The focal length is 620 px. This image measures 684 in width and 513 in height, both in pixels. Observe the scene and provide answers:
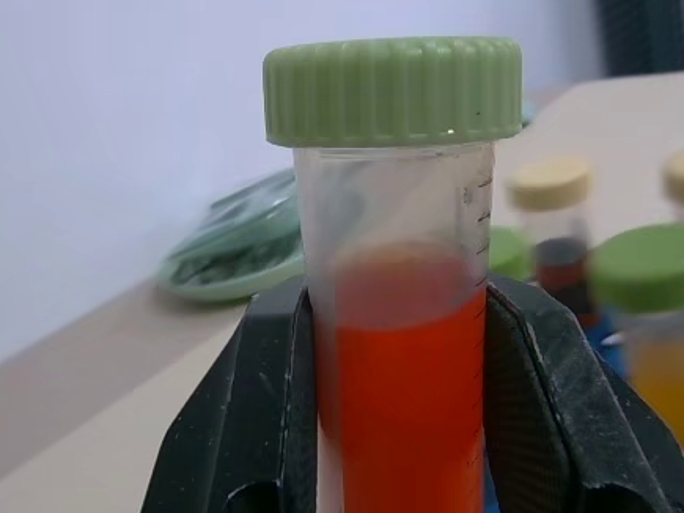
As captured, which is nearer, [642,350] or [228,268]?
[642,350]

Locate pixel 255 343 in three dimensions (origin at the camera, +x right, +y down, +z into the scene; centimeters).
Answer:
(-1.0, 1.0, 7.5)

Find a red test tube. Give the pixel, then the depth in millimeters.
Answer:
[398,460], 83 millimeters

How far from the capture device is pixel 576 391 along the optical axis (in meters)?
0.066

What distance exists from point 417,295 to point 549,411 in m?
0.020

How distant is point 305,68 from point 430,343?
3.7 cm

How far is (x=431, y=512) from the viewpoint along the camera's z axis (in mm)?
86

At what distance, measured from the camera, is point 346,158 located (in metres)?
0.072

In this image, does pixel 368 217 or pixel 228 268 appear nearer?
pixel 368 217

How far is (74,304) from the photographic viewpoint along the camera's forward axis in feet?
1.995

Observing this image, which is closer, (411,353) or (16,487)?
(411,353)

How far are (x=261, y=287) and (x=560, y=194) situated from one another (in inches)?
12.52

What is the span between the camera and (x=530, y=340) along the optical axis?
73 mm

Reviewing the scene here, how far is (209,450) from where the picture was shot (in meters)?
0.062

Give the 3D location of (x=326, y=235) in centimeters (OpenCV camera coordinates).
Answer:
(-0.2, -0.3, 7.8)

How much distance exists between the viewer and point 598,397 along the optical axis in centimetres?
6.6

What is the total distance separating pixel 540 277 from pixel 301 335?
214 millimetres

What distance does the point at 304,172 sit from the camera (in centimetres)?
7.7
